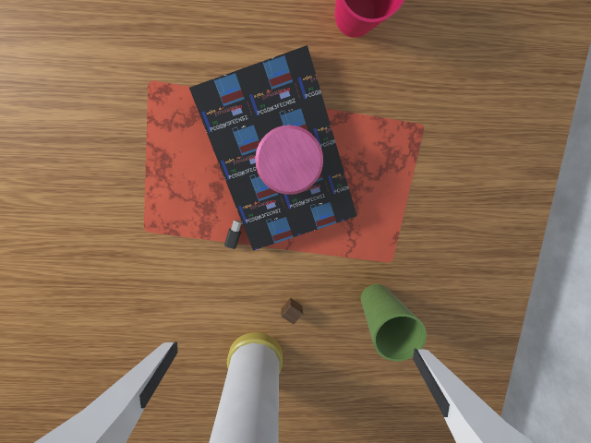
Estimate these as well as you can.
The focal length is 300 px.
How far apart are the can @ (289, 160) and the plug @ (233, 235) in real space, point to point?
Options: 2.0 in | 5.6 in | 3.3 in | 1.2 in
5.6 in
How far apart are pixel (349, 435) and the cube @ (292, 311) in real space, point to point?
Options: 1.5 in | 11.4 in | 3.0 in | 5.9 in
11.4 in
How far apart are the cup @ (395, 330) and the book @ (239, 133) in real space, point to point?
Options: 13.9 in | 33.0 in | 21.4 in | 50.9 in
13.9 in
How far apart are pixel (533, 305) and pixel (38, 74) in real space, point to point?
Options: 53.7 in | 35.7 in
35.7 in
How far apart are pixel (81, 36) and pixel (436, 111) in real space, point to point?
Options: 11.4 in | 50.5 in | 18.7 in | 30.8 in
18.7 in
